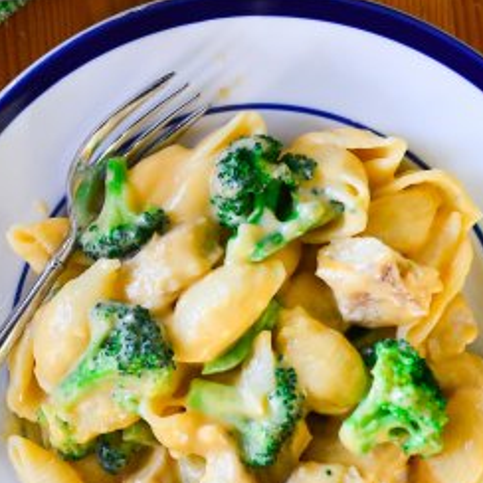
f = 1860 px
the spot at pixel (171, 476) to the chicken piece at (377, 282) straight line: 8.9 centimeters.
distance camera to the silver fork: 58.5 centimeters.
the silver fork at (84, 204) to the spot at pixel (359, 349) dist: 9.6 centimeters.
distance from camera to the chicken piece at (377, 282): 55.2 centimeters.
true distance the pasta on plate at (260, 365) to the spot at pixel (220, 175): 5.8 centimeters.
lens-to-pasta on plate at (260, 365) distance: 56.0 centimeters.
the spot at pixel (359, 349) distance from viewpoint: 57.4 centimeters.
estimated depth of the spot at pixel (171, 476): 57.5 centimeters.
